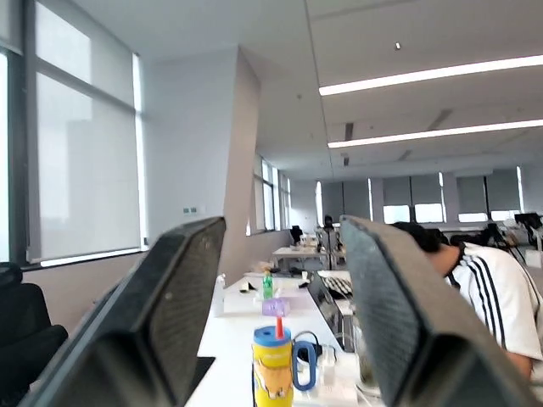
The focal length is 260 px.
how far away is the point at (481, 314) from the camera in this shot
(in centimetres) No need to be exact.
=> 75 centimetres from the camera.
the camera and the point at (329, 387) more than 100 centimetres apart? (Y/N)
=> N
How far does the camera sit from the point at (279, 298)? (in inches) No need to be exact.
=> Approximately 49 inches.
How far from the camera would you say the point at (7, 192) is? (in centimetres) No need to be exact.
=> Its depth is about 149 centimetres.
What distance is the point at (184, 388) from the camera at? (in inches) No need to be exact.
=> Its depth is about 3 inches.
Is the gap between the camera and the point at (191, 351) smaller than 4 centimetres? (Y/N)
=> N
